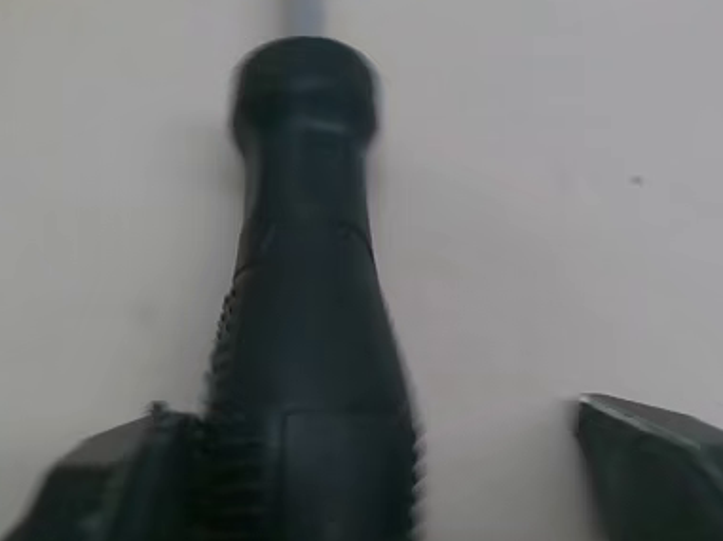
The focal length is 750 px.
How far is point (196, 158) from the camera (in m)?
0.11
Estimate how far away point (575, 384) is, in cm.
10.4
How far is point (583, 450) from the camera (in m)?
0.10
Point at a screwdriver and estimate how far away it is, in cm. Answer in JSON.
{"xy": [308, 431], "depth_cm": 8.2}
